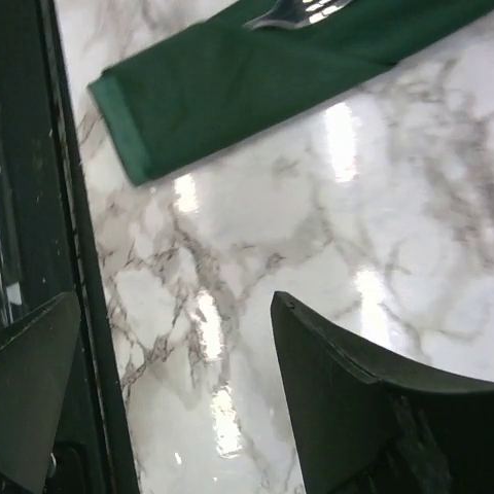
Query: Between saying the green hem seen at 106,92 is on the photo's right and saying it is on the photo's left, which is the mistake, the second or the first?
Result: the first
Query: Measuring the green hem seen at 106,92's sideways offset from the gripper along the camera's right-to-left axis, is it positive or negative?
Result: positive
